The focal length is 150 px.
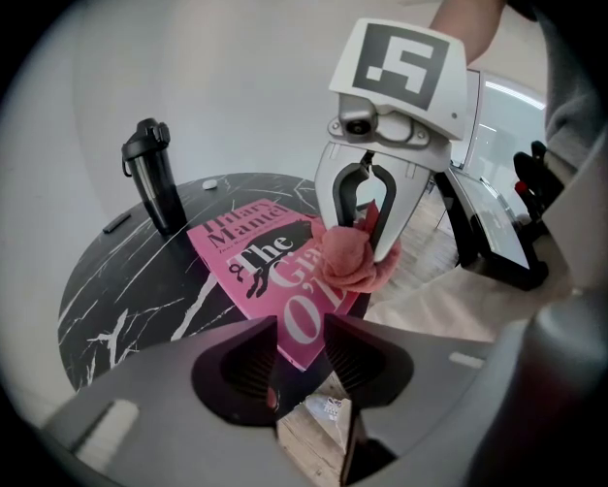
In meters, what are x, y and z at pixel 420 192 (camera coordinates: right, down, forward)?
(0.093, -0.041, 0.096)

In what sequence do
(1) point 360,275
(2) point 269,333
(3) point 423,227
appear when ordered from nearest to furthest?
(2) point 269,333
(1) point 360,275
(3) point 423,227

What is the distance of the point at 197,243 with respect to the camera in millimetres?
173

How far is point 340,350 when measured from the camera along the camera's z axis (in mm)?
76

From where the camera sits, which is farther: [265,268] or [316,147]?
[316,147]

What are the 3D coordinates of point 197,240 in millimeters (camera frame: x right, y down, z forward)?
(-151, -5, 180)

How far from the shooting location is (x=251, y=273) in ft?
0.473

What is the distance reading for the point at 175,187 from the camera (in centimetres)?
23.0

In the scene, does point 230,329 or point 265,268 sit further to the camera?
point 265,268

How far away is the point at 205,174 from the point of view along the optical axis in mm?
704

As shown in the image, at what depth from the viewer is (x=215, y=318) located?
0.425 feet

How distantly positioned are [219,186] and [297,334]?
1.720ft

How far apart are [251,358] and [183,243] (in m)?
0.242

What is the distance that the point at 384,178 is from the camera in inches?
4.19

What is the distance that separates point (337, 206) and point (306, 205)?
0.216 m

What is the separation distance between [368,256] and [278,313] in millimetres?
89

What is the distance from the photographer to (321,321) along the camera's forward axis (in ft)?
0.360
